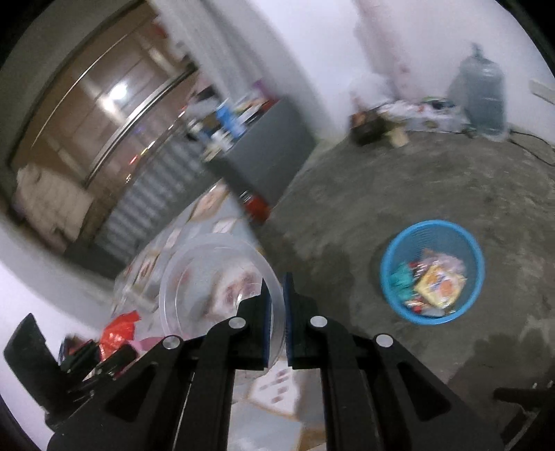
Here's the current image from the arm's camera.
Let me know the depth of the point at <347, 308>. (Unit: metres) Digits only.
0.658
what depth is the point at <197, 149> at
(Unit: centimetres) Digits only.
222.0
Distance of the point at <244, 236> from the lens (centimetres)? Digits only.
36.6
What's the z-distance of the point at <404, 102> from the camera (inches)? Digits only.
35.9
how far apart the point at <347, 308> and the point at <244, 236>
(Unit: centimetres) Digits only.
48.8
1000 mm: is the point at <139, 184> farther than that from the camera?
Yes
